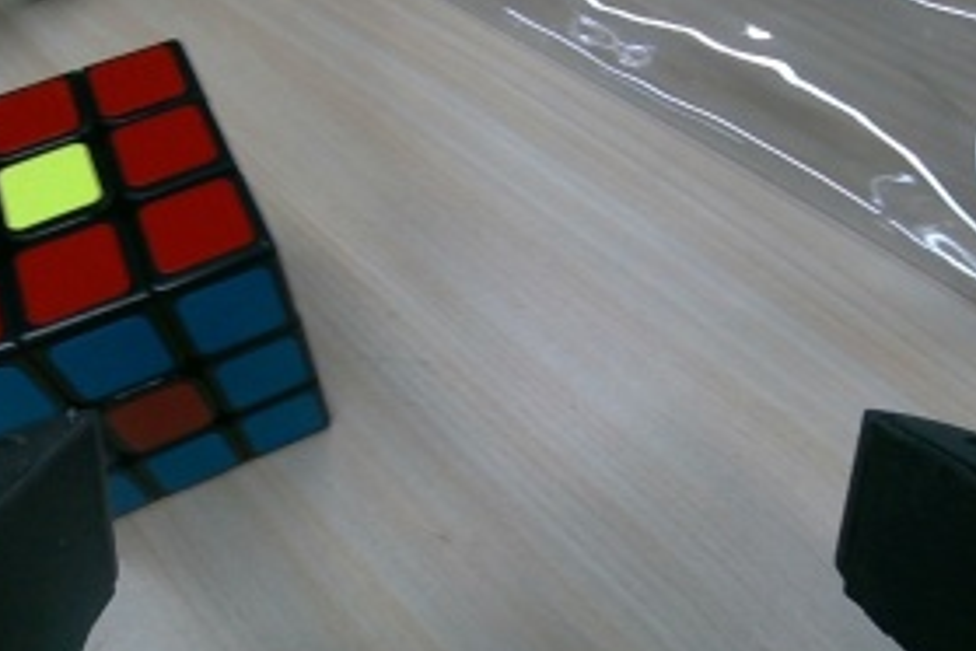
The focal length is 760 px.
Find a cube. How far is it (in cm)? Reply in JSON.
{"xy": [78, 260], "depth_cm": 11.1}
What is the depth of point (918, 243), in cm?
17.1
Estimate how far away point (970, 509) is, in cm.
6.9
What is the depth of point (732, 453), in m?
0.149
